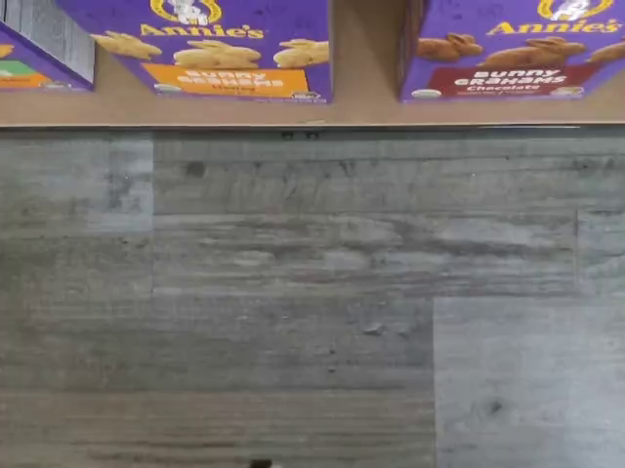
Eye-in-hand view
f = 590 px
Question: depth of the spot at pixel x=547, y=101
Answer in centimeters. Number only.
Answer: 44.7

Question: How much distance separates the camera from the spot at pixel x=125, y=27, in centimeters? Number only.
Answer: 31.7

Question: What is the direct line distance between the spot at pixel x=522, y=438 and the spot at pixel x=125, y=27, in centimeters? Number only.
Answer: 44.1

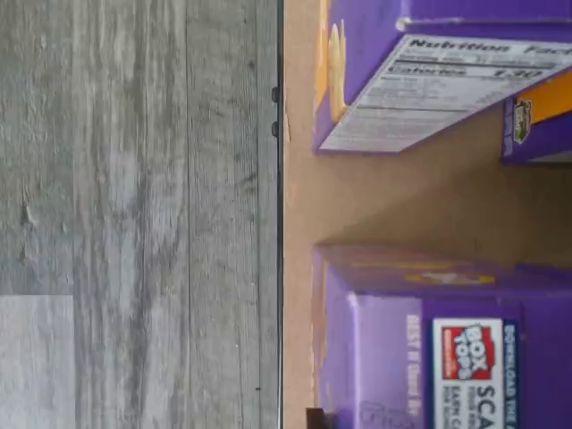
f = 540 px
Question: depth of the spot at pixel x=128, y=309
Answer in centimeters. Number only.
Answer: 36.4

Question: How much distance separates the camera from the spot at pixel x=332, y=189, in centimeters? Number only.
Answer: 30.2

Question: What is the direct line distance between the spot at pixel x=212, y=377 and the spot at pixel x=372, y=99, in centimeters? Number only.
Answer: 26.3

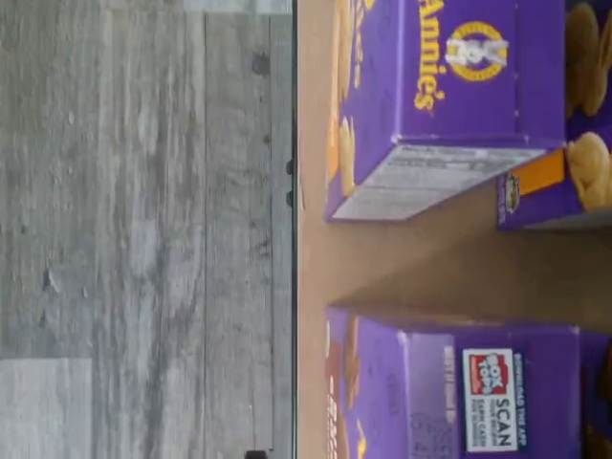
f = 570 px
Question: depth of the spot at pixel x=533, y=125
Answer in centimeters. Number only.
Answer: 15.2

Question: How much distance separates the camera from the spot at pixel x=193, y=331, in centimeters? Number only.
Answer: 40.5

Question: What is the direct line distance between the spot at pixel x=533, y=125 and the spot at pixel x=193, y=331, in centimeters? Number only.
Answer: 30.5

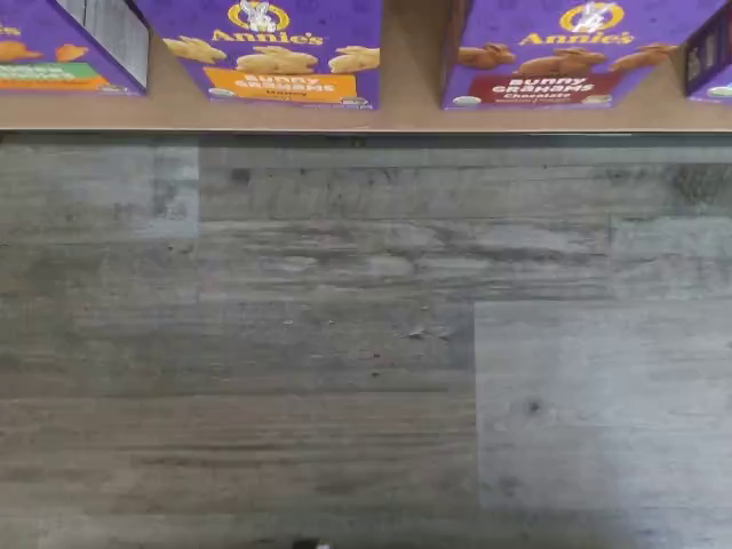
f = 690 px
Question: depth of the spot at pixel x=510, y=292
Answer in centimeters. Number only.
Answer: 62.2

Question: How much distance separates the camera from the spot at pixel x=143, y=22, in centimeters? Number only.
Answer: 54.9

Question: What is the direct line distance between the spot at pixel x=143, y=22 and the spot at pixel x=312, y=20, in centimeters? Number only.
Answer: 22.4

